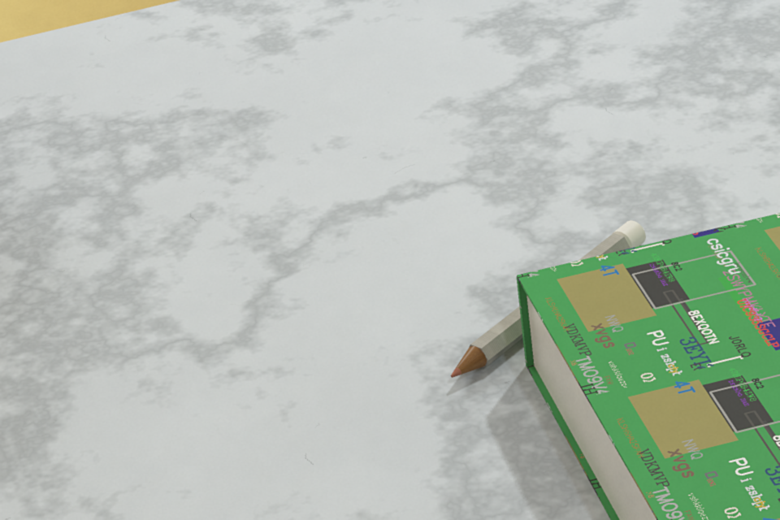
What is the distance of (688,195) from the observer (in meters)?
0.810

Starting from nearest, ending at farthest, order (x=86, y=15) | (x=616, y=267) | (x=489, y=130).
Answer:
(x=616, y=267) < (x=489, y=130) < (x=86, y=15)

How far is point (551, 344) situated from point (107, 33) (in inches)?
12.80

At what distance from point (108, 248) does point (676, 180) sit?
191 millimetres

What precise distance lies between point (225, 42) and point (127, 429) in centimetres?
25.2

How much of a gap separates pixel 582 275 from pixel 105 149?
236 mm

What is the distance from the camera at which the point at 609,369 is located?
26.51 inches

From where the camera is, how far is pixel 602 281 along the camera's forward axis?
0.711m

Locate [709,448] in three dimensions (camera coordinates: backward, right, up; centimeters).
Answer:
(-63.8, 8.3, -4.9)

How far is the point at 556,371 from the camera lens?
70.6 centimetres

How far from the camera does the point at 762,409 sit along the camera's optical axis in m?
0.649

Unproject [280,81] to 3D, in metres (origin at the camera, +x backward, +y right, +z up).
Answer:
(-0.913, -0.041, 0.066)

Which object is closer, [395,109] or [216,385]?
[216,385]

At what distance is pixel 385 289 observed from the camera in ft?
2.569

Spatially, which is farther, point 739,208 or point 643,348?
point 739,208

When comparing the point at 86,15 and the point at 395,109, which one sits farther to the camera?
the point at 86,15

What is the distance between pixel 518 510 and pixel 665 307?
7.2 centimetres

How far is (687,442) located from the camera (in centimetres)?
64.1

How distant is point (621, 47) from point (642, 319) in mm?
233

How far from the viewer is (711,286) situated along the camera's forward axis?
0.702 metres

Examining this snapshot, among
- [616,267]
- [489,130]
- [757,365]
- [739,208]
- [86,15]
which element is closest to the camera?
[757,365]

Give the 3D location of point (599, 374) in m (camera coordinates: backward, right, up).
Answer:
(-0.672, 0.057, -0.031)

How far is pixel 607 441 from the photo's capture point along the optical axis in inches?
26.03
